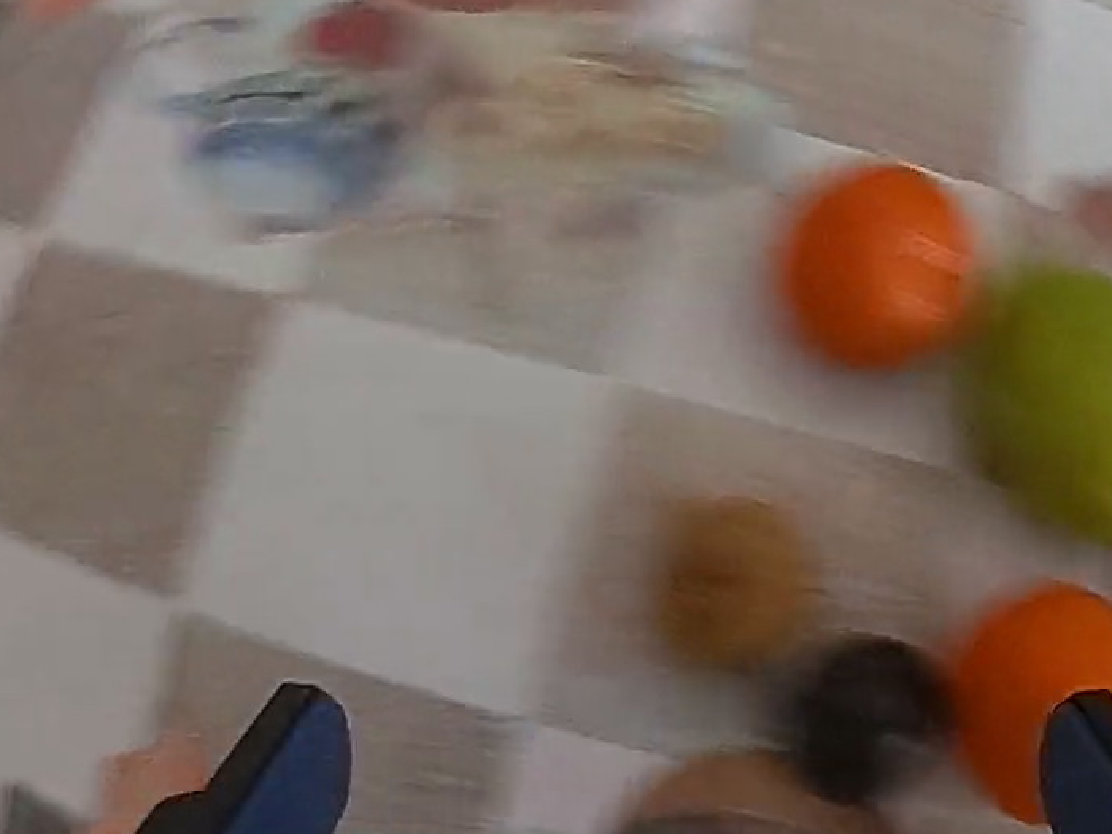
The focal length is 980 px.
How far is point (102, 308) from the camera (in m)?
0.17
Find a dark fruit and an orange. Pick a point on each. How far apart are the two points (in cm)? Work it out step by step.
Dark fruit: at (861, 709), depth ≈ 13.8 cm
Orange: at (1034, 669), depth ≈ 13.1 cm
Gap across the image ≈ 2.5 cm
Depth gap = 13.8 − 13.1 = 0.7 cm
Total distance = √(gap across the image² + depth gap²) = √(2.5² + 0.7²) = 2.6 cm
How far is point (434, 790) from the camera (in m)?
0.15
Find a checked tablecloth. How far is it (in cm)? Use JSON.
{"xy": [415, 417], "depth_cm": 16.9}
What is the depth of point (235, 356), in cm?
17.0
